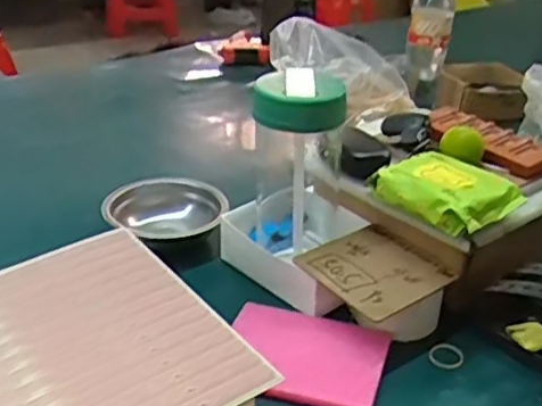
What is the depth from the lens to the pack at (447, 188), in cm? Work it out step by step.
Edges: (371, 180), (525, 202)
Physical span across the line of sight ≈ 14.8 cm
Span in pixels = sqrt((525 - 371)^2 + (202 - 180)^2) = 156 px
Focal length ≈ 710 px
Depth = focal length * physical span / span in pixels = 710 * 14.8 / 156 = 67.4 cm
